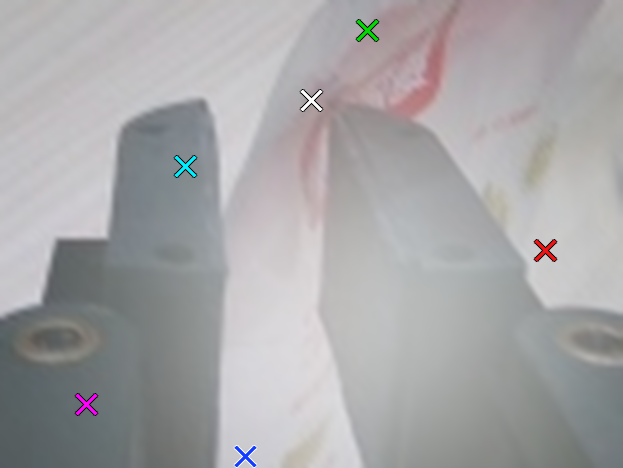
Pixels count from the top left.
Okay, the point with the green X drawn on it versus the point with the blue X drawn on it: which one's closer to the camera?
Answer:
The point with the green X drawn on it
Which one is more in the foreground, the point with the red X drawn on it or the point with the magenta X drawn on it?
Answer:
The point with the magenta X drawn on it
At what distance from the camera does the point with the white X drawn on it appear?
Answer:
Around 101 millimeters
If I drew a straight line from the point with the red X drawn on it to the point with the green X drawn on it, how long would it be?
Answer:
Around 256 millimeters
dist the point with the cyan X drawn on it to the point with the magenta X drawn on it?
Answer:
Around 34 millimeters
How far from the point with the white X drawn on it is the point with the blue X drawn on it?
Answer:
Around 64 millimeters
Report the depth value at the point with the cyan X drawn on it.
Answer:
Around 95 millimeters
